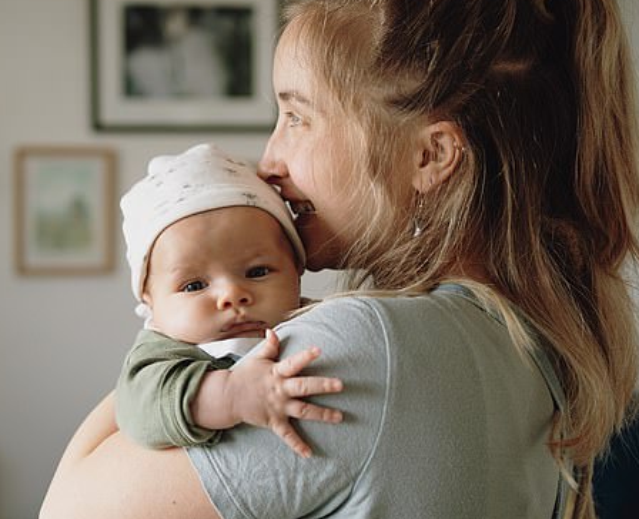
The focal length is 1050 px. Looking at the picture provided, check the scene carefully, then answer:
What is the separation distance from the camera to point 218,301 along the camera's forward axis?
1112 mm

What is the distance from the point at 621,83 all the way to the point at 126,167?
2.91m

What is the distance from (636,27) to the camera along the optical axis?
317cm

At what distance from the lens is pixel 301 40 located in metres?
1.05

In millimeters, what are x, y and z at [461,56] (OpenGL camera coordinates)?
(135, 193, -993)

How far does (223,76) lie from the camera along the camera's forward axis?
3.87 meters

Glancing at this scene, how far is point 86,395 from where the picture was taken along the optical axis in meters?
3.83

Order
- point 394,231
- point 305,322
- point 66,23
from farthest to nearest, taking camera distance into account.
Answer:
1. point 66,23
2. point 394,231
3. point 305,322

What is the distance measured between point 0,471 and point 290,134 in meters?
3.08

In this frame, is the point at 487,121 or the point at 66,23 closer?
the point at 487,121

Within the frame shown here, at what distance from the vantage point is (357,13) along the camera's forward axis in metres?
1.03

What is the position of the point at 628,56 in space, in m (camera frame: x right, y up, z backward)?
(0.32, 0.21, -1.09)

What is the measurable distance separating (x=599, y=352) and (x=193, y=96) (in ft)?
9.75

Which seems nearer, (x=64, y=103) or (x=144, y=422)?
(x=144, y=422)

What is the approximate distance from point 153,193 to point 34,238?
2699 millimetres

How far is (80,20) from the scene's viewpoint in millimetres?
3752

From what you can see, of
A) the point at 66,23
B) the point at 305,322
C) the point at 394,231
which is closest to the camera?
the point at 305,322

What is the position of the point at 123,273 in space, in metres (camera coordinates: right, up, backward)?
(-0.71, -0.05, -3.82)

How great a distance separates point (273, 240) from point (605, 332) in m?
0.37

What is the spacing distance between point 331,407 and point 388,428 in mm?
48

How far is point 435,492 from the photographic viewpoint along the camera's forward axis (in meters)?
0.84

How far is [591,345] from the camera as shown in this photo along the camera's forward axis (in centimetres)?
105

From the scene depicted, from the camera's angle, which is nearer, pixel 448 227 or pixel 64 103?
pixel 448 227
